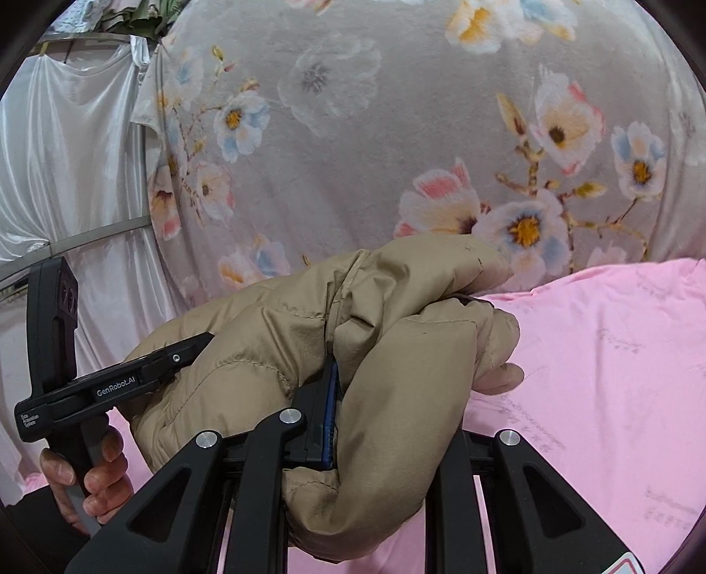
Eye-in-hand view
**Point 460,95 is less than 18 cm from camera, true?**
no

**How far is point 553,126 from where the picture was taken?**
30.4 cm

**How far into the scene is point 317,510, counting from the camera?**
6.1 cm

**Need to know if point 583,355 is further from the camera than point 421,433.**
yes

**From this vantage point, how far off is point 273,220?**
58.5 cm

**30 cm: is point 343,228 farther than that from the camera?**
yes

